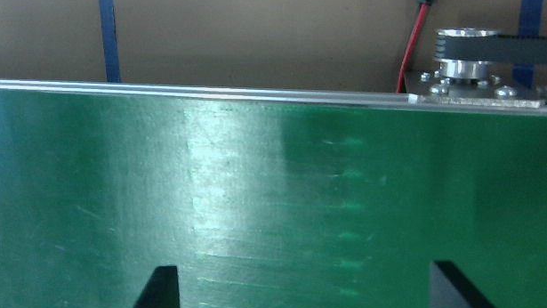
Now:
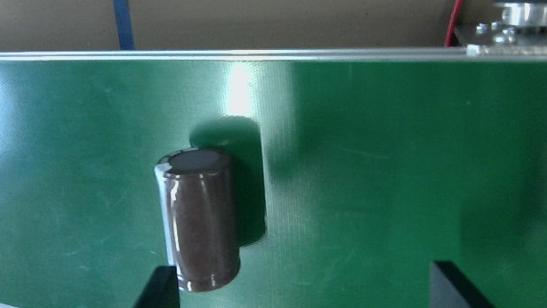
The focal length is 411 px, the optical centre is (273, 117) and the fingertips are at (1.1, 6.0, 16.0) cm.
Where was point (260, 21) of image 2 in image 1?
[239, 60]
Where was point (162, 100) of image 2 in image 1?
[147, 131]
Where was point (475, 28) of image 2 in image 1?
[420, 77]
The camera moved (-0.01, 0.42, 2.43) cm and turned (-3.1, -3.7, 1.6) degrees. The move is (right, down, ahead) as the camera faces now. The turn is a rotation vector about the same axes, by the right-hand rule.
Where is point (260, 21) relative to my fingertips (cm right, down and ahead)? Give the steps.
Same point in image 1: (239, 60)
Lens distortion: small
With the camera's turn undone = (239, 60) rotated by (3.1, 3.7, -1.6) degrees = (264, 38)
Parallax in y = 38 − 21 = 17 px
Pixels from centre = 38 − 117 = -79 px
Depth = (focal length × move down − pixels from centre × move ahead) ÷ parallax = (411 × 0.42 − (-79) × 2.43) ÷ 17 = (172.62 − (-191.97)) ÷ 17 = 364.59 ÷ 17 = 21.4 cm
Right of the camera = (x − centre x) × depth ÷ focal length = (260 − 273) × 21.4 ÷ 411 = -0.7 cm
Down from the camera = (y − centre y) × depth ÷ focal length = (21 − 117) × 21.4 ÷ 411 = -5.0 cm
Offset = (right, down, depth) − fingertips = (-0.7, -5.0, 21.4) − (1.1, 6.0, 16.0) = (-1.8, -11.0, 5.4) cm
Between the fingers? no
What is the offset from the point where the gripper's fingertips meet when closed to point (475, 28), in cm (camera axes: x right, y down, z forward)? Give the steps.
Same point in image 1: (420, 77)
Lens distortion: small
With the camera's turn undone = (420, 77) rotated by (3.1, 3.7, -1.6) degrees = (450, 48)
Parallax in x = 450 − 475 = -25 px
Pixels from centre = 450 − 273 = 177 px
Depth = (focal length × move right − pixels from centre × move ahead) ÷ parallax = (411 × (-0.01) − 177 × 2.43) ÷ (-25) = (-4.11 − 430.11) ÷ (-25) = -434.22 ÷ (-25) = 17.4 cm
Right of the camera = (x − centre x) × depth ÷ focal length = (475 − 273) × 17.4 ÷ 411 = 8.6 cm
Down from the camera = (y − centre y) × depth ÷ focal length = (28 − 117) × 17.4 ÷ 411 = -3.8 cm
Offset = (right, down, depth) − fingertips = (8.6, -3.8, 17.4) − (1.1, 6.0, 16.0) = (7.5, -9.8, 1.4) cm
Between the fingers? no
